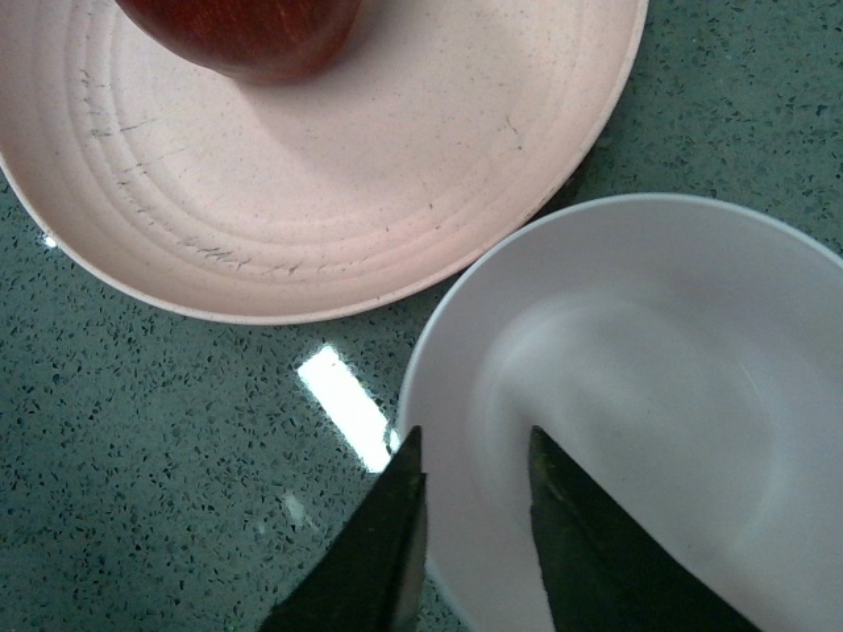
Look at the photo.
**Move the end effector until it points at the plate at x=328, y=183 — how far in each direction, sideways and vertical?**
Left 1.6 inches, up 0.8 inches.

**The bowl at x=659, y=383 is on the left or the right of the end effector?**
Right.

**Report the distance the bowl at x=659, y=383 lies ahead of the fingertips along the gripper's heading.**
2.1 inches.

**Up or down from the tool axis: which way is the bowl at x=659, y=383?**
Down.

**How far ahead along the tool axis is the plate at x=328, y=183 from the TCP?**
4.2 inches.

